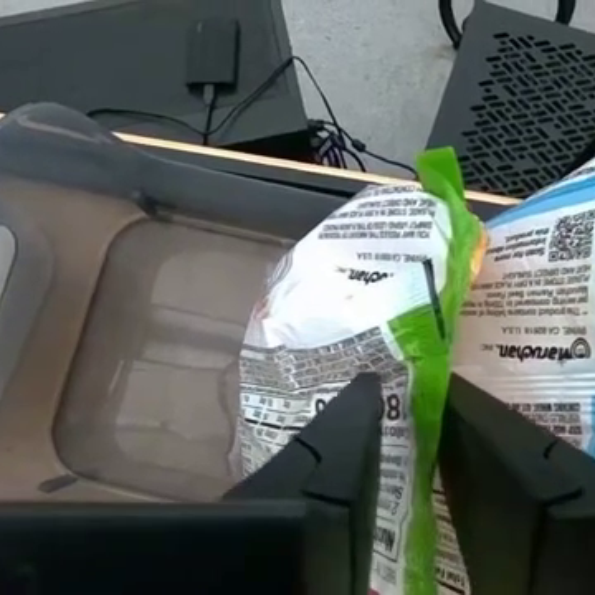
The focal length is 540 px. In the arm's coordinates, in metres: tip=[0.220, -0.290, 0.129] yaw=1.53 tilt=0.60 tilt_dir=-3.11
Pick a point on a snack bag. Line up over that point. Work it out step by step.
Snack bag: pixel (326, 314)
Going straight down, the gripper lands at: (404, 392)
Offset right in the image: about -0.017 m
Offset up in the image: about 0.018 m
Image right, in the arm's axes = (cos(yaw), sin(yaw)) = (cos(1.53), sin(1.53)) = (0.041, 0.999)
Image up, in the arm's axes = (-sin(yaw), cos(yaw)) = (-0.999, 0.041)
Move = offset right * image right + offset up * image up = -0.017 * (0.041, 0.999) + 0.018 * (-0.999, 0.041) = (-0.019, -0.016) m
New position = tip + move = (0.220, -0.290) + (-0.019, -0.016) = (0.201, -0.306) m
Length of the move = sqrt((-0.019)^2 + (-0.016)^2) = 0.025 m
Already lined up (within 0.02 m)? 0.025 >= 0.02, so no
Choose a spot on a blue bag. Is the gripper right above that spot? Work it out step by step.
Blue bag: pixel (566, 281)
Going straight down, the gripper lands at: (404, 392)
Offset right in the image: about 0.036 m
Offset up in the image: about 0.024 m
Image right, in the arm's axes = (cos(yaw), sin(yaw)) = (cos(1.53), sin(1.53)) = (0.041, 0.999)
Image up, in the arm's axes = (-sin(yaw), cos(yaw)) = (-0.999, 0.041)
Move = offset right * image right + offset up * image up = 0.036 * (0.041, 0.999) + 0.024 * (-0.999, 0.041) = (-0.022, 0.037) m
New position = tip + move = (0.220, -0.290) + (-0.022, 0.037) = (0.198, -0.253) m
Length of the move = sqrt((-0.022)^2 + 0.037^2) = 0.043 m
Lined up (within 0.02 m)? 0.043 >= 0.02, so no
